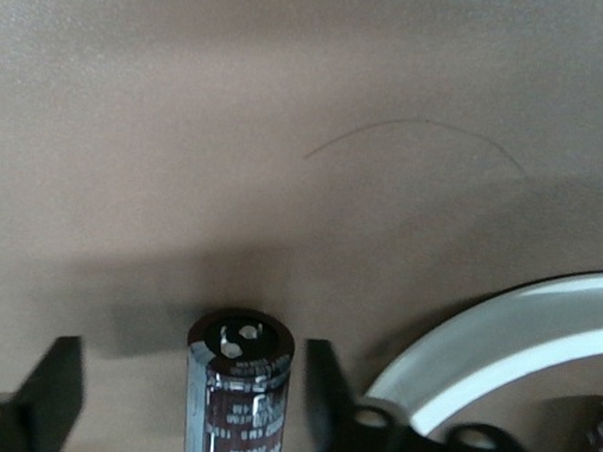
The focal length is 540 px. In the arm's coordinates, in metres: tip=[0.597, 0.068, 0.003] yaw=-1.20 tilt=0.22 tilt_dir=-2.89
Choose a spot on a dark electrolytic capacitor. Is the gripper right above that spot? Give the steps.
Dark electrolytic capacitor: at (239, 419)
Spot straight below the gripper: (192, 380)
Gap right in the image: about 0.015 m
Gap up in the image: about 0.002 m
Image right, in the arm's axes = (cos(yaw), sin(yaw)) = (cos(-1.20), sin(-1.20)) = (0.362, -0.932)
Image up, in the arm's axes = (-sin(yaw), cos(yaw)) = (0.932, 0.362)
Move = gap right * image right + gap up * image up = 0.015 * (0.362, -0.932) + 0.002 * (0.932, 0.362) = (0.007, -0.013) m
Target = tip + move = (0.597, 0.068) + (0.007, -0.013) = (0.604, 0.055) m
Length of the move = sqrt(0.007^2 + (-0.013)^2) = 0.015 m
Lined up (within 0.02 m)? 0.015 < 0.02, so yes
